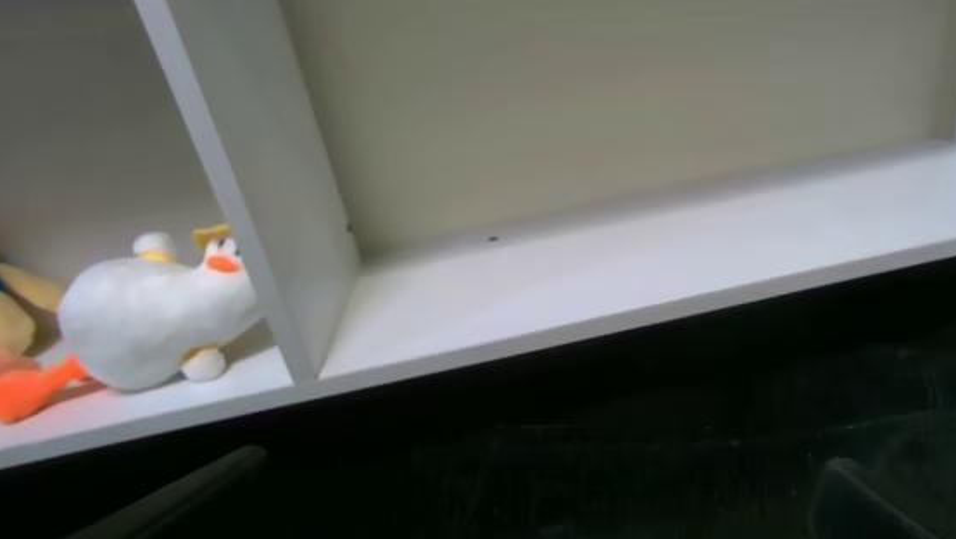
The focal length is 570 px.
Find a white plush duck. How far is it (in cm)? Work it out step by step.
Pixel: (154, 320)
Edges: (105, 262), (133, 390)
Apparent size = sqrt((133 - 105)^2 + (390 - 262)^2) = 131 px
Real size: about 7.5 cm
Depth = focal length * real size / apparent size = 570 * 7.5 / 131 = 32.6 cm
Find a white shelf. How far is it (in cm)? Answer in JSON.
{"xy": [687, 266], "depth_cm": 35.2}
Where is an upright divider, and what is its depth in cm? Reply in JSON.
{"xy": [257, 164], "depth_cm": 29.0}
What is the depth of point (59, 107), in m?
0.394
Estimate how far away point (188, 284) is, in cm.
31.7
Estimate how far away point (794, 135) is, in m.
0.488
